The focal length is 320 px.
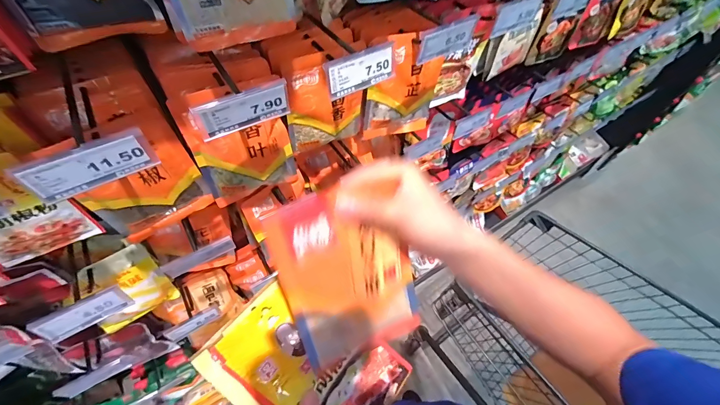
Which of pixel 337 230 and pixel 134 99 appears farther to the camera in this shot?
pixel 134 99

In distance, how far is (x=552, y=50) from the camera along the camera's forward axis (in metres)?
0.760

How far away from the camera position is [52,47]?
352 mm

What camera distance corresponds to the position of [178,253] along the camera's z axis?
630 mm

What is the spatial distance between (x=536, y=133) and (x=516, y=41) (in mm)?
549

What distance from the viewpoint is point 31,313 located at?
19.90 inches

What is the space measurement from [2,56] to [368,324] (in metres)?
0.427

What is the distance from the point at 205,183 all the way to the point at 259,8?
26.2cm

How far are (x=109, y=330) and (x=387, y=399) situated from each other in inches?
22.81

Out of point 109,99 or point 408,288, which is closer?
point 408,288

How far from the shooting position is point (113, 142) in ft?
0.971

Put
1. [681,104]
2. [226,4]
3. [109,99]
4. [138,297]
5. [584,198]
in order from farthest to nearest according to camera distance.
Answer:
[584,198] → [681,104] → [138,297] → [109,99] → [226,4]

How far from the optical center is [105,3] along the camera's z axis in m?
0.342

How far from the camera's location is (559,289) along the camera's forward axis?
0.322 m

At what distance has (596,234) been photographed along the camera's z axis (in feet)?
6.394

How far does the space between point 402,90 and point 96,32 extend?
41.9 centimetres

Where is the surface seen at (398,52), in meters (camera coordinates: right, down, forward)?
(0.060, -0.234, 0.503)

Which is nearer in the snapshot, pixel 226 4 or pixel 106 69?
pixel 226 4

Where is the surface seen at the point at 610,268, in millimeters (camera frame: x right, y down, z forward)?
(656, 172, 844)

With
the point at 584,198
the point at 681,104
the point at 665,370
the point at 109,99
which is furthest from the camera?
the point at 584,198

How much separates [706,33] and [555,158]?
748 mm

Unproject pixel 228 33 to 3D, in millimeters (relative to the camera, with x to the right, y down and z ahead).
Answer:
(-150, -193, 368)

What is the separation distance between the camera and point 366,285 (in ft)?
1.020
